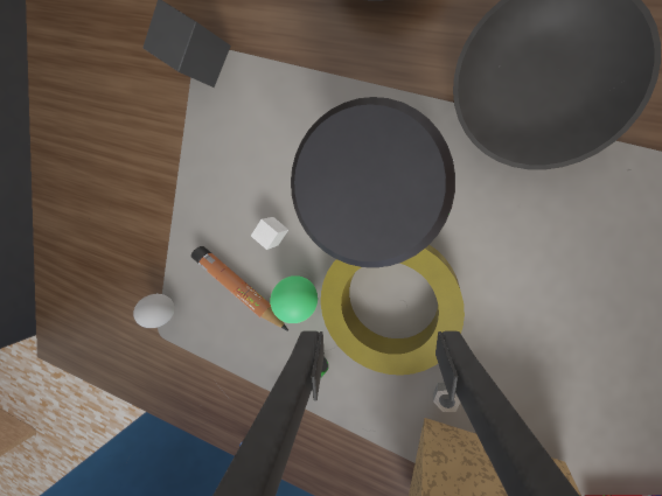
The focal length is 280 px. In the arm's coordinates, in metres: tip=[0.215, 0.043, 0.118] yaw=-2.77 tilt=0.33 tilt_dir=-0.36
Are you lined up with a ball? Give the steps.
Ball: pixel (293, 299)
Where the gripper would land: (400, 281)
Offset right in the picture ≈ -0.080 m
Offset up in the picture ≈ -0.010 m
Picture right, in the arm's axes = (cos(yaw), sin(yaw)) = (cos(-2.77), sin(-2.77)) = (-0.932, -0.363)
Picture up, in the arm's axes = (-sin(yaw), cos(yaw)) = (0.363, -0.932)
Move = offset right · picture right + offset up · picture up = -0.080 · (-0.932, -0.363) + (-0.010) · (0.363, -0.932) = (0.071, 0.038) m
Target = tip + move = (0.215, 0.043) + (0.071, 0.038) = (0.286, 0.081) m
Length of the move = √(0.071² + 0.038²) = 0.081 m
Lined up (within 0.02 m)? 0.081 ≥ 0.02, so no
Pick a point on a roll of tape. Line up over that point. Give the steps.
Roll of tape: pixel (387, 348)
Where the gripper would land: (400, 281)
Offset right in the picture ≈ -0.009 m
Offset up in the picture ≈ -0.052 m
Picture right, in the arm's axes = (cos(yaw), sin(yaw)) = (cos(-2.77), sin(-2.77)) = (-0.932, -0.363)
Picture up, in the arm's axes = (-sin(yaw), cos(yaw)) = (0.363, -0.932)
Move = offset right · picture right + offset up · picture up = -0.009 · (-0.932, -0.363) + (-0.052) · (0.363, -0.932) = (-0.010, 0.052) m
Target = tip + move = (0.215, 0.043) + (-0.010, 0.052) = (0.205, 0.095) m
Length of the move = √((-0.010)² + 0.052²) = 0.053 m
Lined up before the move (within 0.02 m)? 0.053 ≥ 0.02, so no
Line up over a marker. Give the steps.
Marker: pixel (236, 285)
Where the gripper would land: (400, 281)
Offset right in the picture ≈ -0.152 m
Offset up in the picture ≈ -0.012 m
Picture right, in the arm's axes = (cos(yaw), sin(yaw)) = (cos(-2.77), sin(-2.77)) = (-0.932, -0.363)
Picture up, in the arm's axes = (-sin(yaw), cos(yaw)) = (0.363, -0.932)
Move = offset right · picture right + offset up · picture up = -0.152 · (-0.932, -0.363) + (-0.012) · (0.363, -0.932) = (0.137, 0.066) m
Target = tip + move = (0.215, 0.043) + (0.137, 0.066) = (0.352, 0.109) m
Length of the move = √(0.137² + 0.066²) = 0.152 m
Lined up before the move (within 0.02 m)? 0.152 ≥ 0.02, so no
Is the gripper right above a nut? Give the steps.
Nut: pixel (445, 402)
Where the gripper would land: (400, 281)
Offset right in the picture ≈ 0.040 m
Offset up in the picture ≈ -0.103 m
Picture right, in the arm's axes = (cos(yaw), sin(yaw)) = (cos(-2.77), sin(-2.77)) = (-0.932, -0.363)
Picture up, in the arm's axes = (-sin(yaw), cos(yaw)) = (0.363, -0.932)
Move = offset right · picture right + offset up · picture up = 0.040 · (-0.932, -0.363) + (-0.103) · (0.363, -0.932) = (-0.075, 0.081) m
Target = tip + move = (0.215, 0.043) + (-0.075, 0.081) = (0.140, 0.124) m
Length of the move = √((-0.075)² + 0.081²) = 0.110 m
Lined up (within 0.02 m)? 0.110 ≥ 0.02, so no
